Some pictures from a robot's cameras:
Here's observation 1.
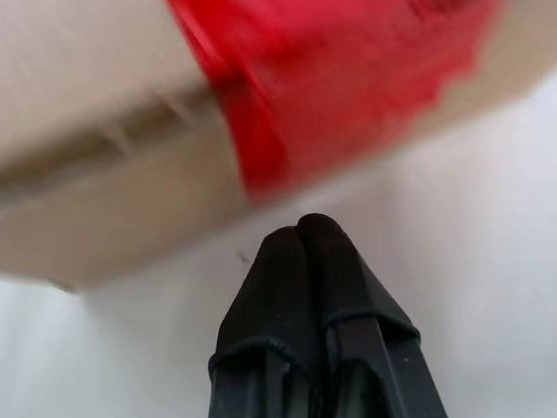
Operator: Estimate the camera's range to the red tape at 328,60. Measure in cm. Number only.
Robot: 5.6
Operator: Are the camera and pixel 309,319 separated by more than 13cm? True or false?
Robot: false
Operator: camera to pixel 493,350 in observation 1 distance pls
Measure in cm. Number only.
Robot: 9.5
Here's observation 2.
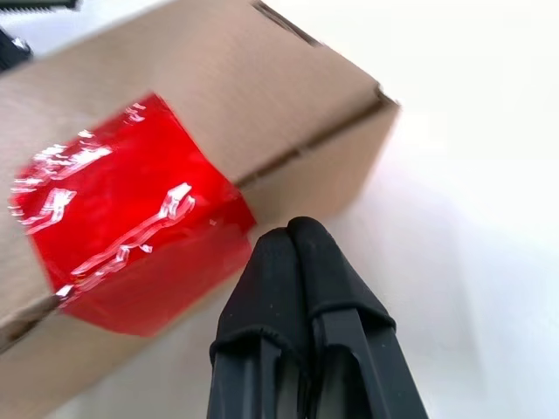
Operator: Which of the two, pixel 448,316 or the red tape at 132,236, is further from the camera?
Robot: pixel 448,316
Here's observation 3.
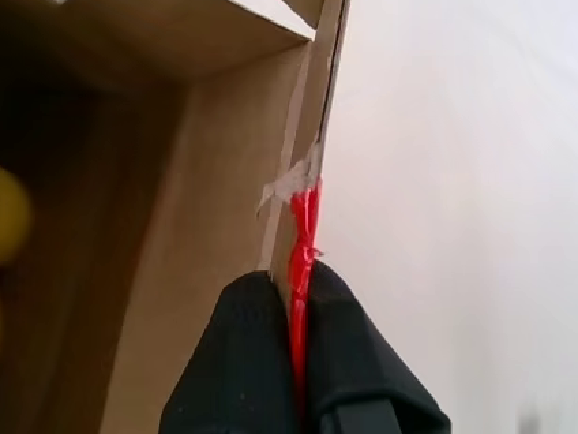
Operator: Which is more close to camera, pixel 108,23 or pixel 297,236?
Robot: pixel 297,236
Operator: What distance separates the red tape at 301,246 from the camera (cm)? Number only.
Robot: 7.5
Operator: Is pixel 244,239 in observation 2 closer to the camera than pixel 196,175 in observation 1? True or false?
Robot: false
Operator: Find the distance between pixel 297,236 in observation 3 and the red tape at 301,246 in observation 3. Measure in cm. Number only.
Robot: 0.2
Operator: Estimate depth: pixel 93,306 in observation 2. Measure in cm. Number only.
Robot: 7.4
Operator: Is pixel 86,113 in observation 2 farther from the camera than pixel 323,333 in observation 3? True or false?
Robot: true
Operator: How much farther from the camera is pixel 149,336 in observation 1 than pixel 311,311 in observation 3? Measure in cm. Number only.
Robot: 2.9
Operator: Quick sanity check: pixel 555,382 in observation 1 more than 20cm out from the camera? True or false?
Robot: false
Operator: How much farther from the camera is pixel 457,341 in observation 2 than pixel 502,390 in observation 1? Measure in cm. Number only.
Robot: 2.5
